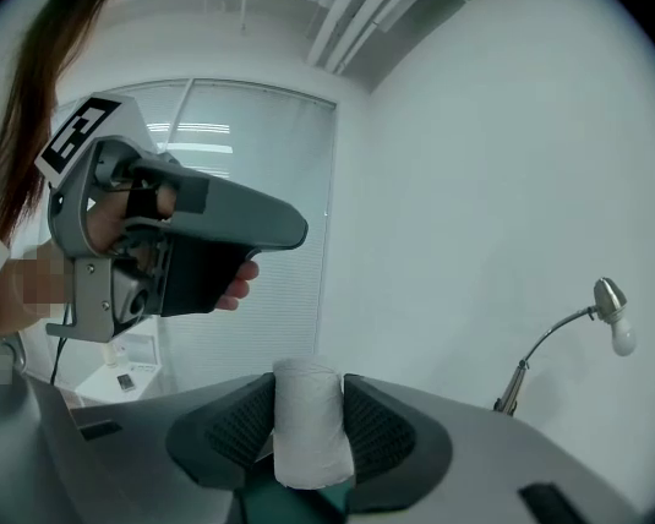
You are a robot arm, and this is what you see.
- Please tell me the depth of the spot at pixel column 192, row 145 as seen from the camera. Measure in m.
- I'd say 0.850 meters.
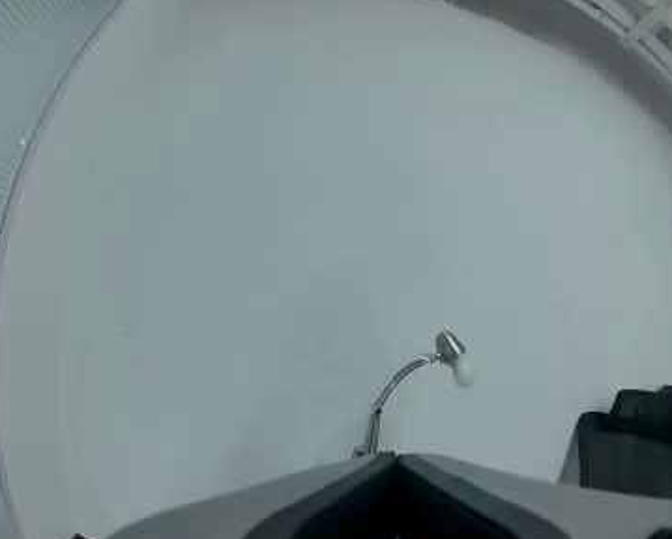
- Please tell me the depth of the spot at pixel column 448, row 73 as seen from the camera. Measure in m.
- I'd say 1.011 meters.
